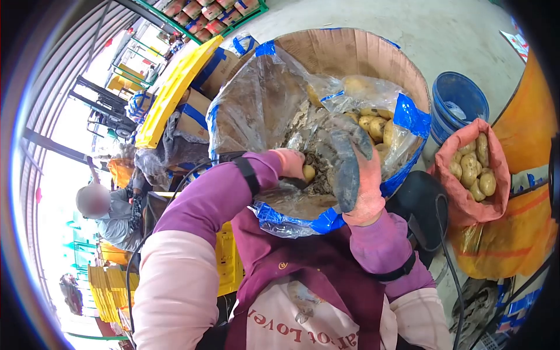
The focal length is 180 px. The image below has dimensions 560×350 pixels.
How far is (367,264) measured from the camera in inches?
9.15

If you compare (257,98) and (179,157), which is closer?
(257,98)

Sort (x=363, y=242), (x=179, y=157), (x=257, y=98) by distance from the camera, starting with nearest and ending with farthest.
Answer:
1. (x=363, y=242)
2. (x=257, y=98)
3. (x=179, y=157)

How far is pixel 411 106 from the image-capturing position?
201 mm

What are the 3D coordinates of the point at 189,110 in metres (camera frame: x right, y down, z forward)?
(-0.386, -0.262, 0.588)

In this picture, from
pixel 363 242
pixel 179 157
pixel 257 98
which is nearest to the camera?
pixel 363 242

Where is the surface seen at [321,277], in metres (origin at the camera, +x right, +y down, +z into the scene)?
(0.044, 0.135, 0.213)

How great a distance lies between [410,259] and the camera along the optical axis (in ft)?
0.700

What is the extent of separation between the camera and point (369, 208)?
203 millimetres

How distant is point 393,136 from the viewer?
0.752ft

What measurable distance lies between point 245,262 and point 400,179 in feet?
1.378

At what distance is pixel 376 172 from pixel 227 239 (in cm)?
60.5

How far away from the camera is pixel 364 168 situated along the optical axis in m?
0.202

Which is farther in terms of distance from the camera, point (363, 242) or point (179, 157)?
point (179, 157)

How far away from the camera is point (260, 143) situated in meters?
0.508

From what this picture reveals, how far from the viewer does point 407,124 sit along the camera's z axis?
211 mm

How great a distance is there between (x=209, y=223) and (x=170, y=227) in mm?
66

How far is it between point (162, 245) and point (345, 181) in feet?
0.802

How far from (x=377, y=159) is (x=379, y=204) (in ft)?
0.192

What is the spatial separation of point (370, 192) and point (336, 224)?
8.5cm

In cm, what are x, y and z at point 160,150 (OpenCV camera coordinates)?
(-47.6, -10.0, 53.7)

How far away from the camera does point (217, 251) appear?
23.67 inches
